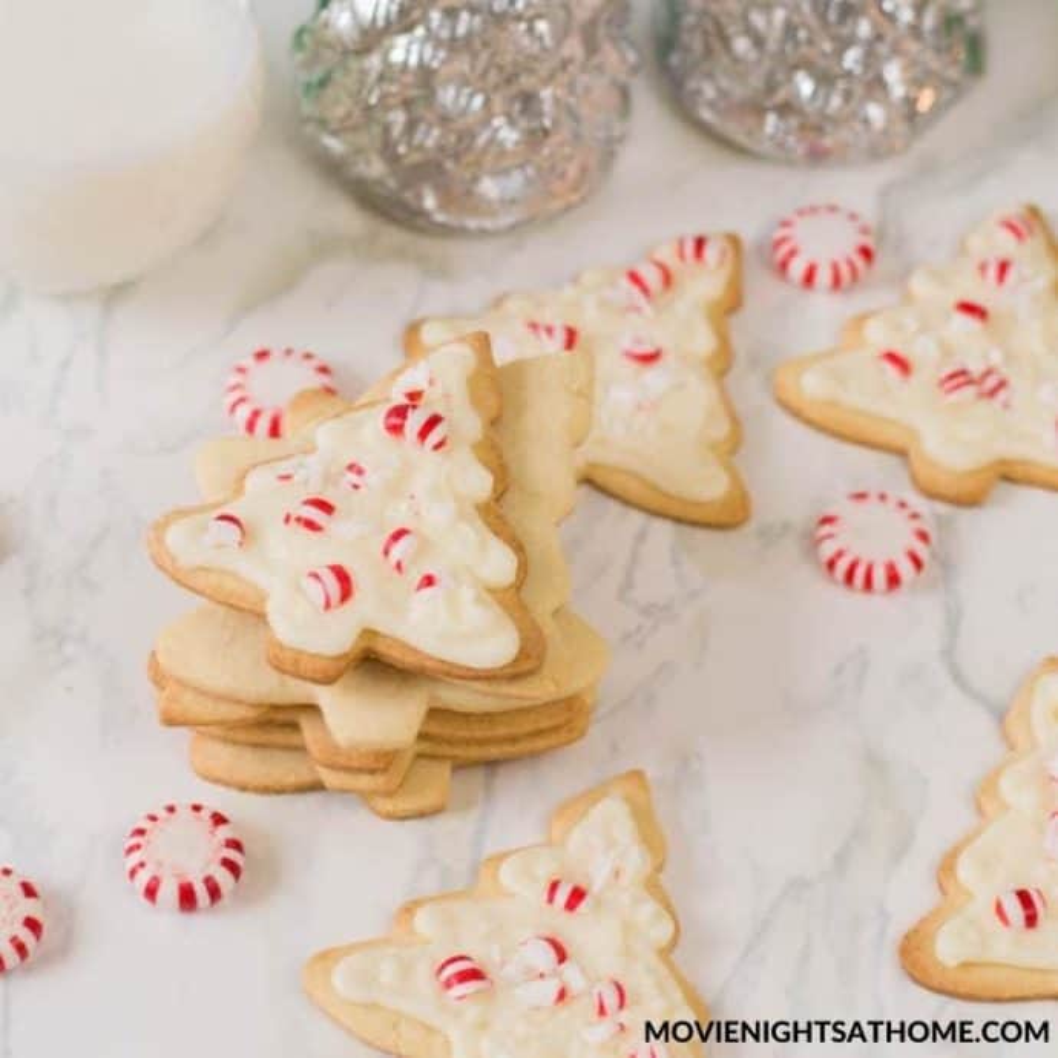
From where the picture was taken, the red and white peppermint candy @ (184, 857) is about 68.1 centimetres away.
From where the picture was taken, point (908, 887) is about 69.3 centimetres away.
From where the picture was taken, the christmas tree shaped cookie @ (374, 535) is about 69.4 centimetres away.
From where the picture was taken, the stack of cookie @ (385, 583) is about 68.7 centimetres away.
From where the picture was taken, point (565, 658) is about 69.6 centimetres away.
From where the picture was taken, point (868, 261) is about 81.0 centimetres away.
